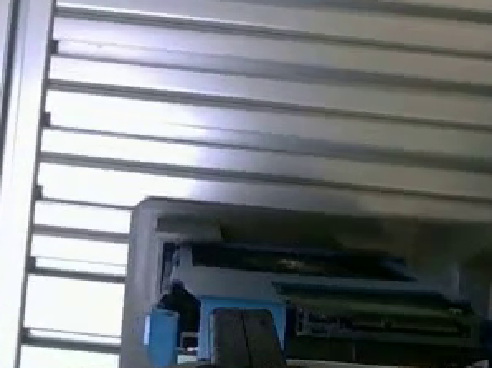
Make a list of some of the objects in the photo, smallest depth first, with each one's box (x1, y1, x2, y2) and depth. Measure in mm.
black plastic part: [158, 281, 201, 333], 208 mm
black plastic part: [188, 243, 413, 281], 292 mm

